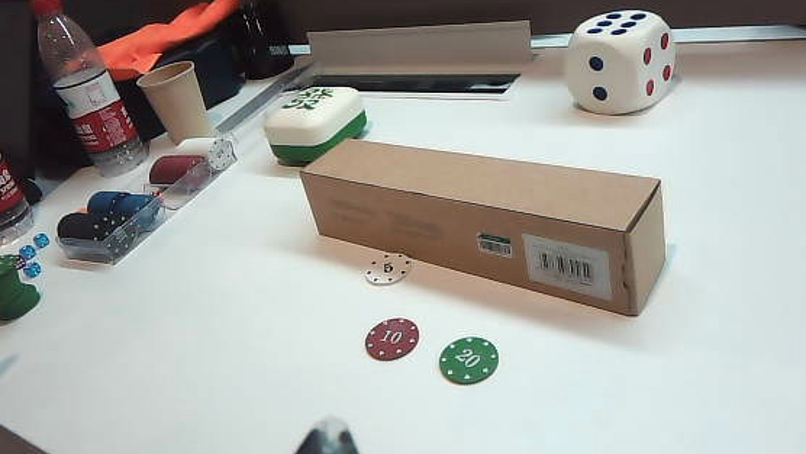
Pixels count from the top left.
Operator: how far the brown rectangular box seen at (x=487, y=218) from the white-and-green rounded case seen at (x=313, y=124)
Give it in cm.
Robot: About 29.1 cm apart.
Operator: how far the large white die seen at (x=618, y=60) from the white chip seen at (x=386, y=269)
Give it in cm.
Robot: About 30.2 cm apart.
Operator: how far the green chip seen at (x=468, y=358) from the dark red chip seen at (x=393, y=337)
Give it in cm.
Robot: About 6.0 cm apart.
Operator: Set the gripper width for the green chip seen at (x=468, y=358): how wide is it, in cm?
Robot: Around 3.8 cm, I'd say.
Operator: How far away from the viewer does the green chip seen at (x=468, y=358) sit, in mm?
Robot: Approximately 428 mm.
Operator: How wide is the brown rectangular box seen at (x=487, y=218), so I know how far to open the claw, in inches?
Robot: It measures about 3.5 in.
